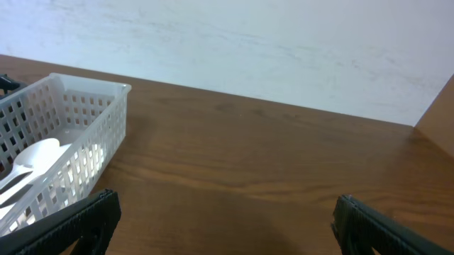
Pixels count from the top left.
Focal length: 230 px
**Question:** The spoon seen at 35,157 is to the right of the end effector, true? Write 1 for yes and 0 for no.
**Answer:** 0

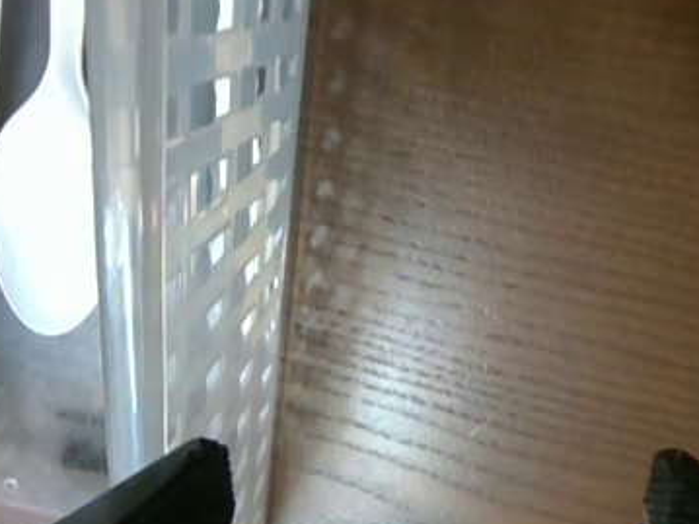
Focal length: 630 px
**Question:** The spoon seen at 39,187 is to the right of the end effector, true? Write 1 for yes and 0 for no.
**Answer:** 0

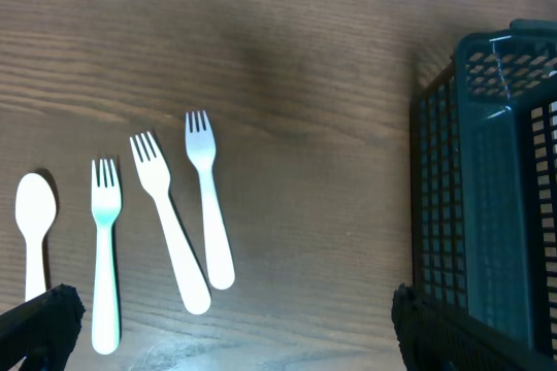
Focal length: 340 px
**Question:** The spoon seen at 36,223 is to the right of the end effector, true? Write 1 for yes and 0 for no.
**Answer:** 0

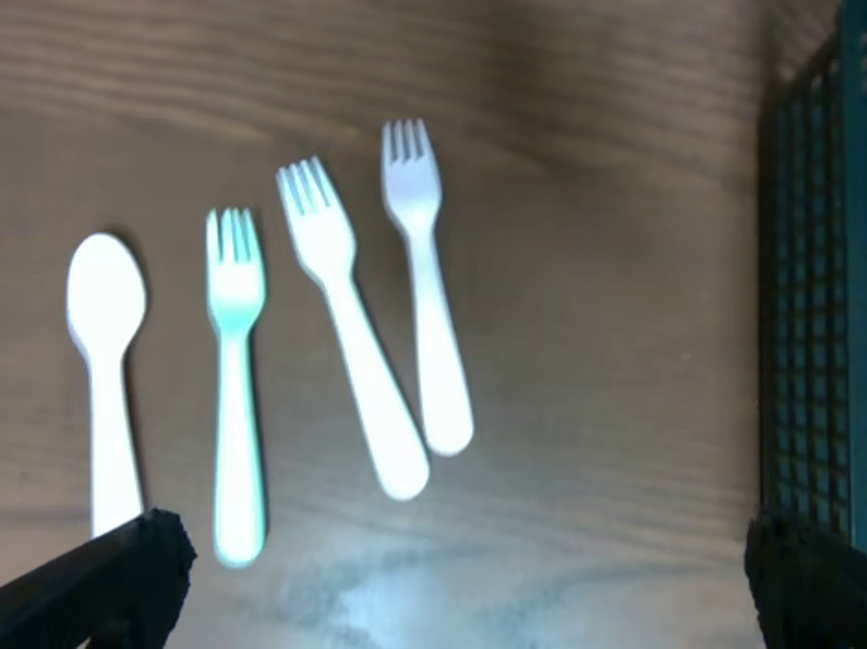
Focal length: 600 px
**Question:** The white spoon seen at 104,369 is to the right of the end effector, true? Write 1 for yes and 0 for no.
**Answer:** 0

